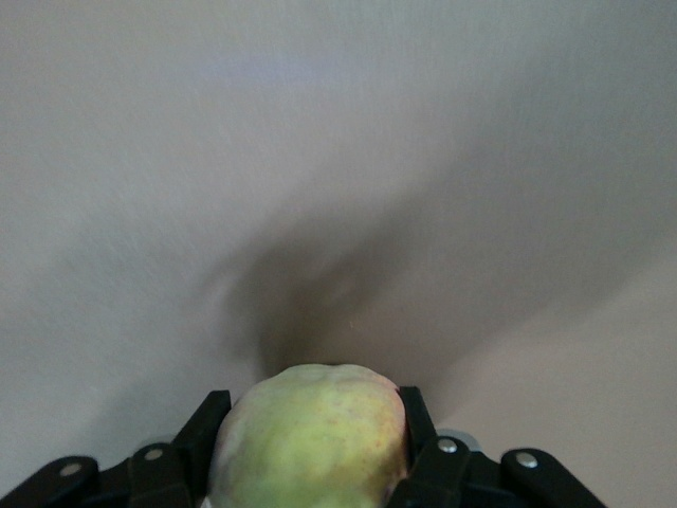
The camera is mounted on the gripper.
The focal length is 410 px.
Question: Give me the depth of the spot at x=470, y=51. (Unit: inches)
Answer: 5.6 inches

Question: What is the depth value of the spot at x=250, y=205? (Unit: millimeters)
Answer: 155 millimeters

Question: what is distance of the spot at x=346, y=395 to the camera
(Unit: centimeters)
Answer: 12.5 centimeters

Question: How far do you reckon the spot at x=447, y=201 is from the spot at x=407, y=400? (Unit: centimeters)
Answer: 7.5 centimeters

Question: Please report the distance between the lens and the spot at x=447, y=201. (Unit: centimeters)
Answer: 15.9 centimeters

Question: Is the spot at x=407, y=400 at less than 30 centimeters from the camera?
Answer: Yes

